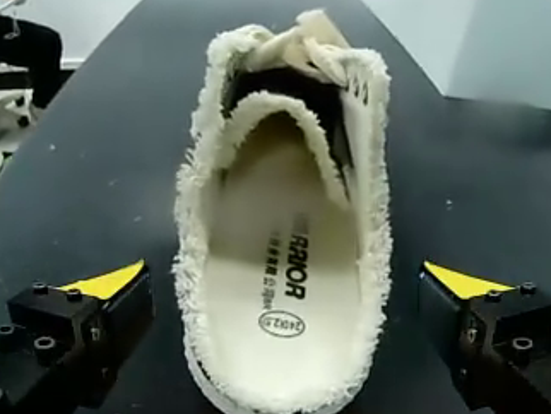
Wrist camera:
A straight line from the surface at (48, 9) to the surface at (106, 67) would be 1540mm long.
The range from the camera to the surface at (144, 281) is 114mm.
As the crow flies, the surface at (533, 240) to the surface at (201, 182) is 219mm.
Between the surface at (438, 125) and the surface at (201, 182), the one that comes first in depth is the surface at (201, 182).
